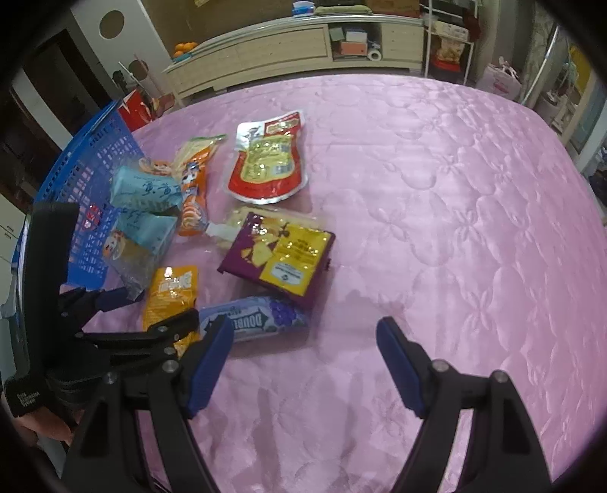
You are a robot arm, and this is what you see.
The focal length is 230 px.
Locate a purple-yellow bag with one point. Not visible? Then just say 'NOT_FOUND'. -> (281,254)
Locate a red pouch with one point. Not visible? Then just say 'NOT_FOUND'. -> (269,163)
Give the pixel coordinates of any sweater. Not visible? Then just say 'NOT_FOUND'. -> NOT_FOUND
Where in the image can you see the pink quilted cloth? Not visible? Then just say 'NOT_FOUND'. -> (436,212)
